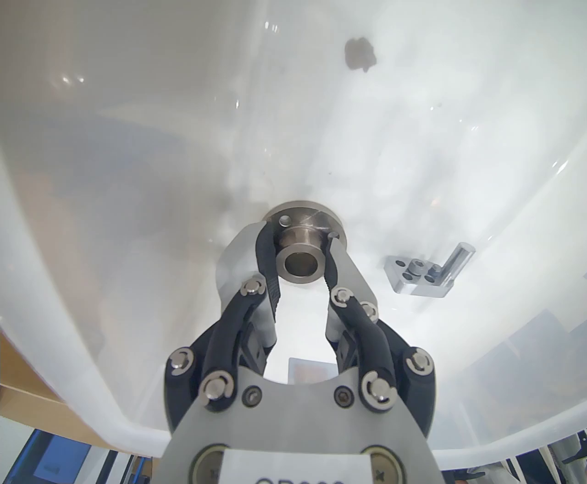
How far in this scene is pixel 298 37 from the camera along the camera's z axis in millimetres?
85

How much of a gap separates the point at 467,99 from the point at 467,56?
1.8 cm

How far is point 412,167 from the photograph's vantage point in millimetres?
113

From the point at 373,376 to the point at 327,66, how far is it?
0.385ft

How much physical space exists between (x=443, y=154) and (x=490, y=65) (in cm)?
4.1

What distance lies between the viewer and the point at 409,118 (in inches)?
3.93

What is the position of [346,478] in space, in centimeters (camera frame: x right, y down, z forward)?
(1.2, 5.1, 4.4)

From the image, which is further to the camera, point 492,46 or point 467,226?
point 467,226

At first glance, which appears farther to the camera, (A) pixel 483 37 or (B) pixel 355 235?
(B) pixel 355 235

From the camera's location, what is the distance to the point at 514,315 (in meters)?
0.191

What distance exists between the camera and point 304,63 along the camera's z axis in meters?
0.090

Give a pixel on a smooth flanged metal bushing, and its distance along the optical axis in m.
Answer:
(302, 231), 0.131 m

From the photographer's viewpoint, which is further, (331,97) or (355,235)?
(355,235)

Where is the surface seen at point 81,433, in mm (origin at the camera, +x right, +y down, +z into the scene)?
(-315, 286, 291)

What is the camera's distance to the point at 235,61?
0.299 feet

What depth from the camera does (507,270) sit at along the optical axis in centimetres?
15.6

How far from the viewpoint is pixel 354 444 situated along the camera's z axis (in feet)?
0.164

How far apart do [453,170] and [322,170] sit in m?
0.070
